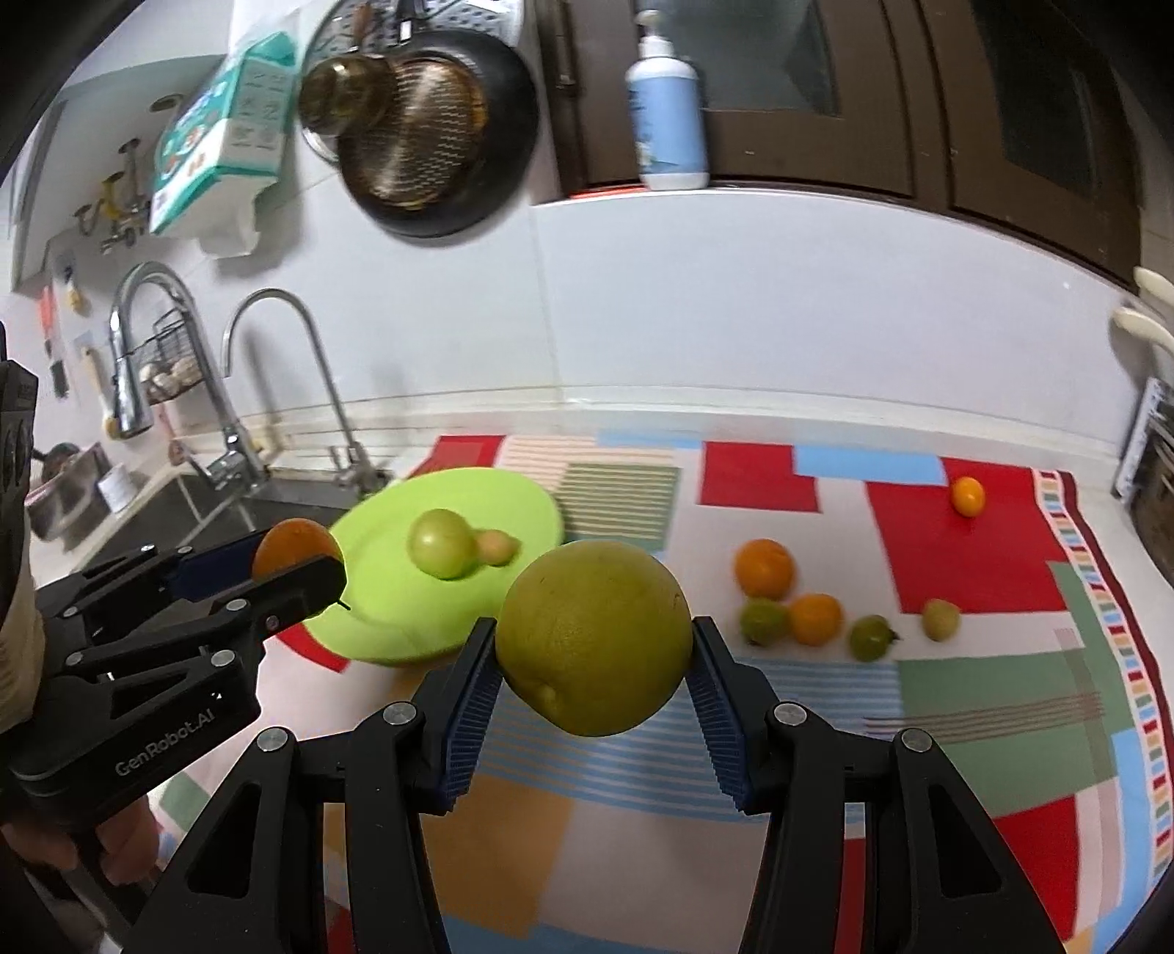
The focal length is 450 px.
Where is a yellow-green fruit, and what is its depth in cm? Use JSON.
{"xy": [593, 641], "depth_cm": 9.1}
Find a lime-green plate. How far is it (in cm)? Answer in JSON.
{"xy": [405, 614], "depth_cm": 29.1}
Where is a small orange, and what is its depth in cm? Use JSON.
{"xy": [764, 564], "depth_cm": 25.9}
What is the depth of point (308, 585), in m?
0.134
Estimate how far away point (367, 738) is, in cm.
6.3
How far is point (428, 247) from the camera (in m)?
0.385
